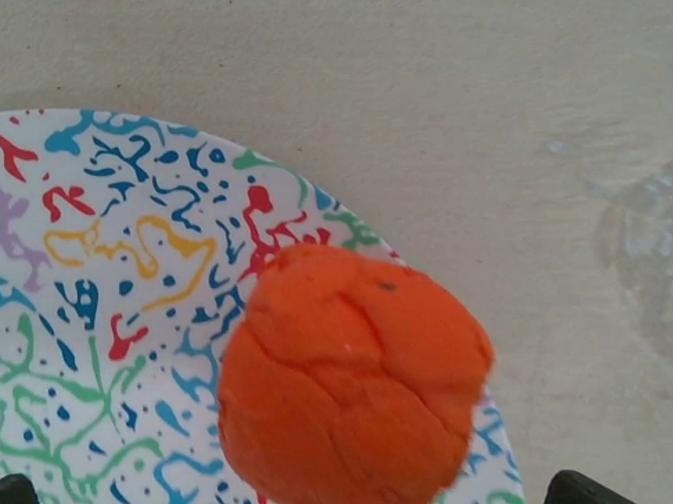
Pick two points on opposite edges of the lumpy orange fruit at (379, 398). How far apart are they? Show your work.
True size ≈ 4.8 cm
Edge pixels: (224, 353), (472, 426)
Apparent size = √((472 - 224)² + (426 - 353)²) = 259 px
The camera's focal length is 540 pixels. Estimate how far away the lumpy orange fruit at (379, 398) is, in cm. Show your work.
Depth = focal length × true size / apparent size = 540 × 4.8 / 259 = 10.0 cm
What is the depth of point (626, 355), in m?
0.159
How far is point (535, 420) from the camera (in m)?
0.156
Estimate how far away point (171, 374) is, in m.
0.148
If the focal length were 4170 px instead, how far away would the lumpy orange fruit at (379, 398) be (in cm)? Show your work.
Depth = focal length × true size / apparent size = 4170 × 4.8 / 259 = 77.3 cm
